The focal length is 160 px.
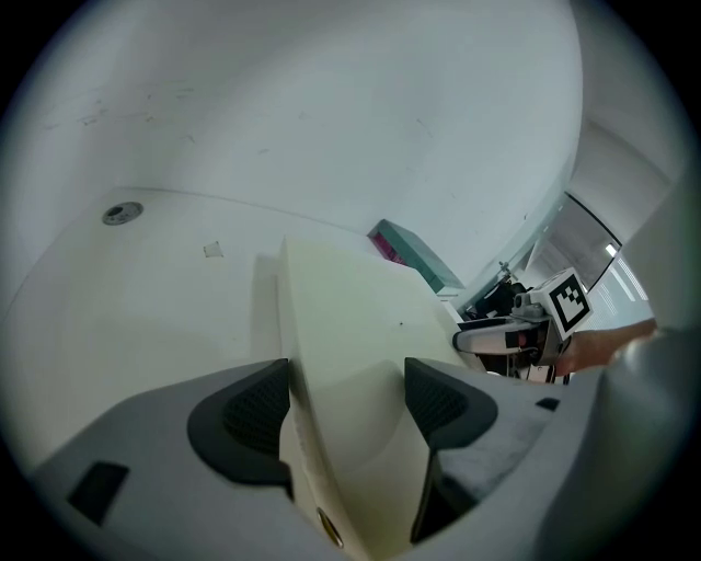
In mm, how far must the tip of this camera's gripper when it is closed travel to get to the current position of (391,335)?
25

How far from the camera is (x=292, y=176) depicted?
0.287 metres

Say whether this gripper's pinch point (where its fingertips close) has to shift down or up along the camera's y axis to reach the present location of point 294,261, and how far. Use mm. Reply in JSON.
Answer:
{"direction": "up", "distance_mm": 68}

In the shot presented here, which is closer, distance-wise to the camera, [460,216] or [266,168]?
[266,168]

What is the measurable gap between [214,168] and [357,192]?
302mm

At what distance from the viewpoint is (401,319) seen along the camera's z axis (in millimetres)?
127

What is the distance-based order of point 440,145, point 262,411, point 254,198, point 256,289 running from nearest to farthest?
point 262,411 < point 256,289 < point 254,198 < point 440,145

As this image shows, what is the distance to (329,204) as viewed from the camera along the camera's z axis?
36.2 centimetres

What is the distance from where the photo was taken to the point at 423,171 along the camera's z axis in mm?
377

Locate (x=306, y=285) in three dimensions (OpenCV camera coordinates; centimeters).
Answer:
(-3.1, 0.3, 11.0)

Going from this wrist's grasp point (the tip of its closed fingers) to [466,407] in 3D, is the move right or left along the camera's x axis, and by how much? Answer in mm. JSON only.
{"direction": "right", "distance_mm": 31}

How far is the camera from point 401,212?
45.9cm

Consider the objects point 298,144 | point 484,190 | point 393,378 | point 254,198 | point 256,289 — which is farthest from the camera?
point 484,190

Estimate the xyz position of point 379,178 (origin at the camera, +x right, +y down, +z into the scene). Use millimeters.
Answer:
(67, -245, 356)

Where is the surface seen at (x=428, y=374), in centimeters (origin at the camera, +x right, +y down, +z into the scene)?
(3.6, 4.4, 6.8)

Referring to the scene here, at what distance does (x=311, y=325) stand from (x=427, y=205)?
538 millimetres

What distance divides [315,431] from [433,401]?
0.186ft

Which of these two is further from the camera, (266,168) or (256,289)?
(266,168)

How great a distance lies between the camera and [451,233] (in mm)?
648

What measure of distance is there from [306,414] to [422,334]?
105mm

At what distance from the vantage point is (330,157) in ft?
0.932

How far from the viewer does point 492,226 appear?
759 millimetres

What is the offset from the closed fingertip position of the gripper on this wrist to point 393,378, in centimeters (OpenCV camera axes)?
(1.9, 1.0, -1.4)

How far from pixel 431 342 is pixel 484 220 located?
0.895 meters

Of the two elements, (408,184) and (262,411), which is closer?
(262,411)

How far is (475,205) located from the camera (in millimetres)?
566

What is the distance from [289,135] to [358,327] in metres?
0.332
